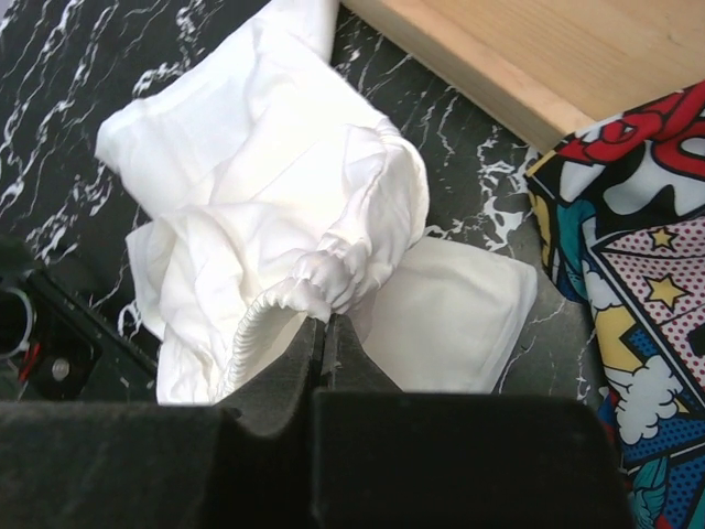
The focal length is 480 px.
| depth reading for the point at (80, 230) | 45.4 cm |
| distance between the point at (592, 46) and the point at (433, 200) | 14.4 cm |
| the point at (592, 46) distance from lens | 31.7 cm |
